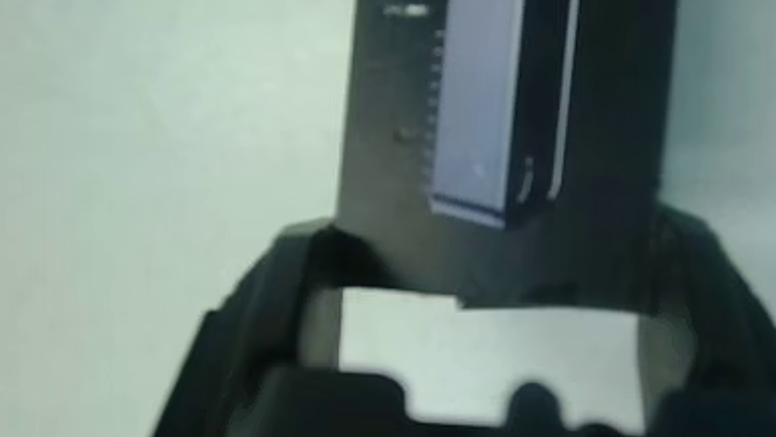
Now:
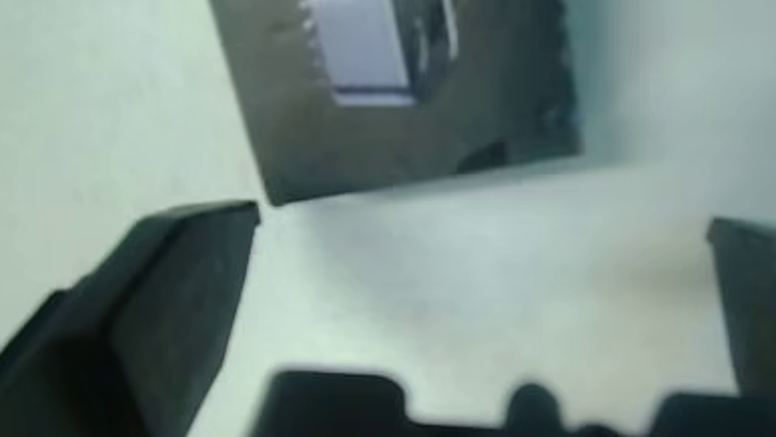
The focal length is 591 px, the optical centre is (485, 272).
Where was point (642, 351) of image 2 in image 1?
out of view
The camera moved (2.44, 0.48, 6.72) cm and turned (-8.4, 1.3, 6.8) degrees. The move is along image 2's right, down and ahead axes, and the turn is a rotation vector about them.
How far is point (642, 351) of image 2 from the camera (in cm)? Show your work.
Match in image 1: out of view, so can't triangulate
Depth by eye ≈ 12.6 cm
